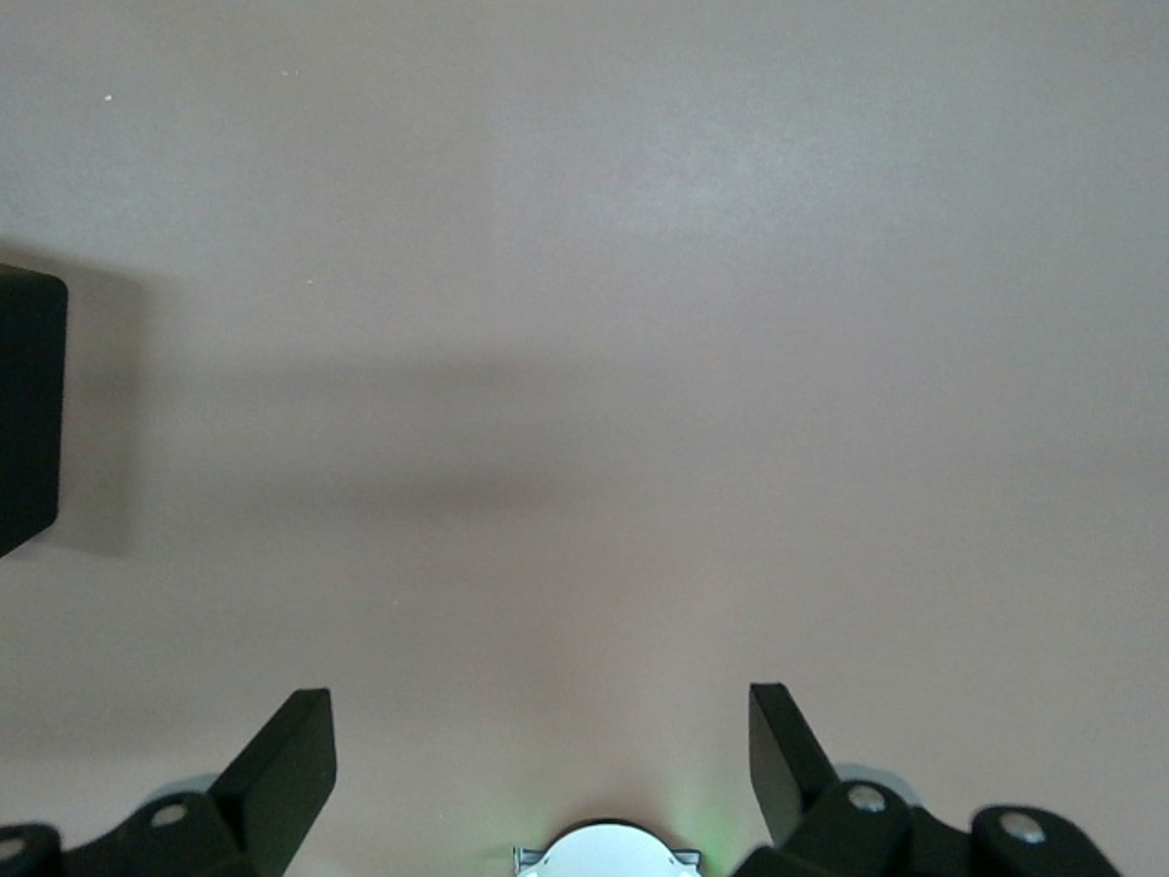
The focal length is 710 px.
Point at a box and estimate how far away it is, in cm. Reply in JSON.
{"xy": [22, 401], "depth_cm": 54.3}
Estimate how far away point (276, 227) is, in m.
0.559
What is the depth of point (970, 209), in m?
0.552
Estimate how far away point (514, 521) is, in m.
0.619
